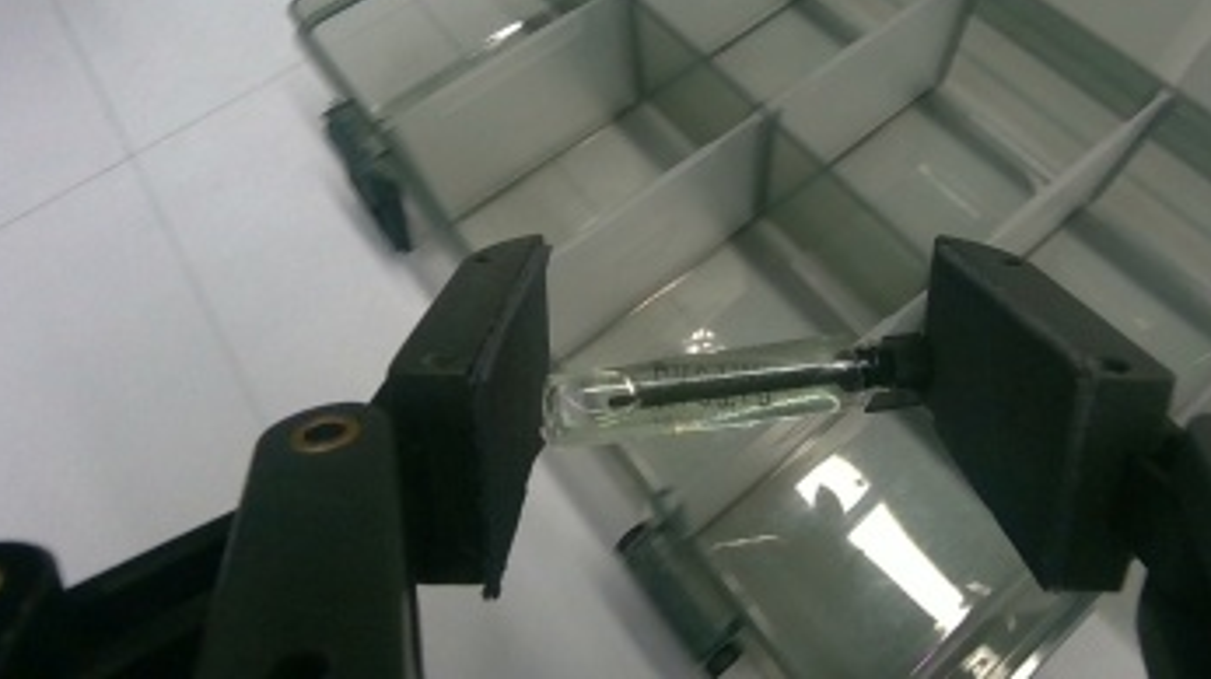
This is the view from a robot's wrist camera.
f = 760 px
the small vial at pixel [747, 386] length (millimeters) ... 38
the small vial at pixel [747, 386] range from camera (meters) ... 0.087
